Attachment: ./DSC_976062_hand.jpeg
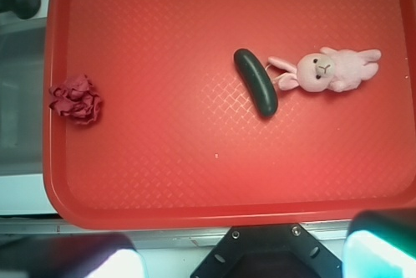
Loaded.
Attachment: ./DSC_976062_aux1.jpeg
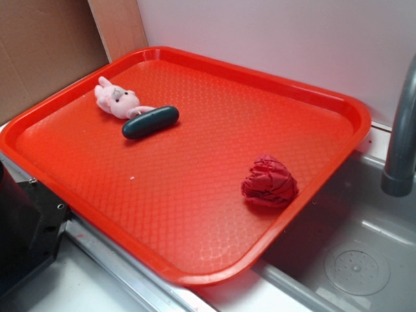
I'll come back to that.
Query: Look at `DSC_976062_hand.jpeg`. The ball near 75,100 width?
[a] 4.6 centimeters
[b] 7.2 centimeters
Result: a
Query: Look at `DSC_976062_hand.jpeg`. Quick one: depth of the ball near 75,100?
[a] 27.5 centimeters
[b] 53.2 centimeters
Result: a
